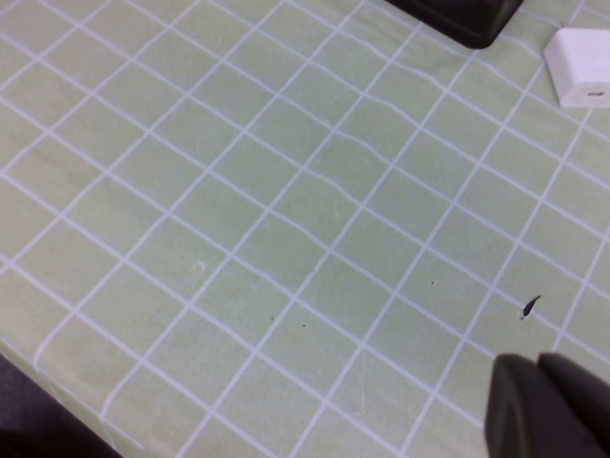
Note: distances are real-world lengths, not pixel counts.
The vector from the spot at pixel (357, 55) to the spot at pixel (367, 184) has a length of 11.2 centimeters.
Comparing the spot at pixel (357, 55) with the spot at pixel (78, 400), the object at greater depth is the spot at pixel (357, 55).
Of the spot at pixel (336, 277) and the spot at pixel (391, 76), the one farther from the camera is the spot at pixel (391, 76).
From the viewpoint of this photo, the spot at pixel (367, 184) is 39.0 centimeters away.
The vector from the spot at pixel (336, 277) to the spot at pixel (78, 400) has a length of 16.1 centimeters.
